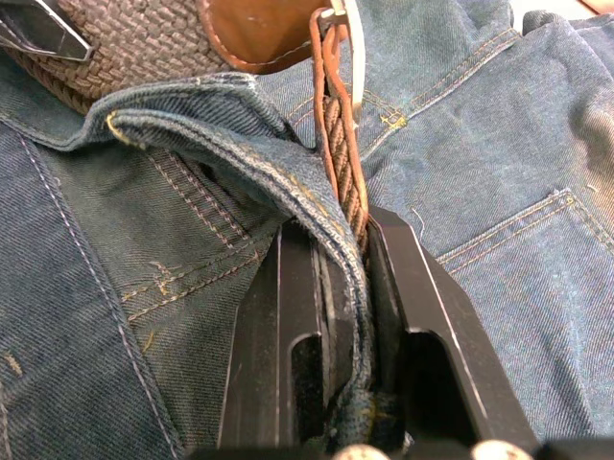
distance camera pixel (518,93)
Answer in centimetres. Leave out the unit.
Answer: 22.7
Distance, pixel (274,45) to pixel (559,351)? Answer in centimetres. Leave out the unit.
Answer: 16.1
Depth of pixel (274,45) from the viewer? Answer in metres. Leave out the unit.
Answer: 0.104
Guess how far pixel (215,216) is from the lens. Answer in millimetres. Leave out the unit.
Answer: 138
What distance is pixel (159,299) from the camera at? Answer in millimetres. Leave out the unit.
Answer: 122
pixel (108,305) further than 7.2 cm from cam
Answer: yes
